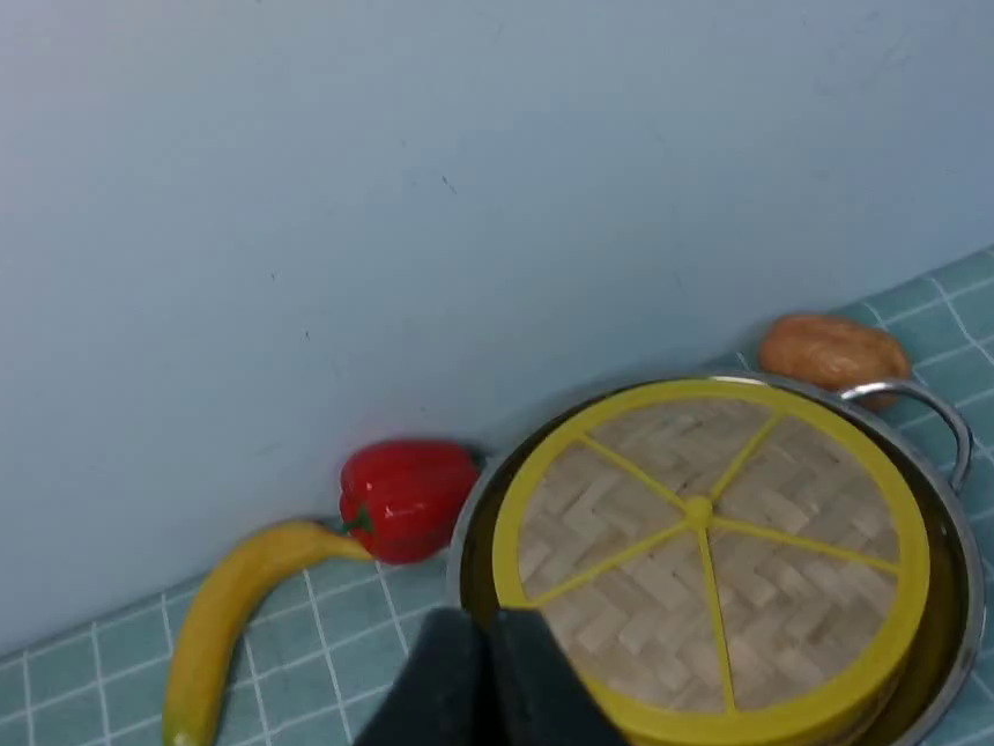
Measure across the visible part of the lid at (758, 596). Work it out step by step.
True size ≈ 21.6 cm
Edges: (579, 412), (862, 704)
Size in pixels = √((862 - 579)² + (704 - 412)²) = 407 px
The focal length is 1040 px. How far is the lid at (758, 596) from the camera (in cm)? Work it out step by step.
Depth = focal length · true size / size in pixels = 1040 · 21.6 / 407 = 55.2 cm
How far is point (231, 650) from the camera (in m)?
0.645
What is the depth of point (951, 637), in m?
0.516
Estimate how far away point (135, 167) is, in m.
0.450
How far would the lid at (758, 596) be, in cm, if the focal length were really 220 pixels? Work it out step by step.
Depth = focal length · true size / size in pixels = 220 · 21.6 / 407 = 11.7 cm
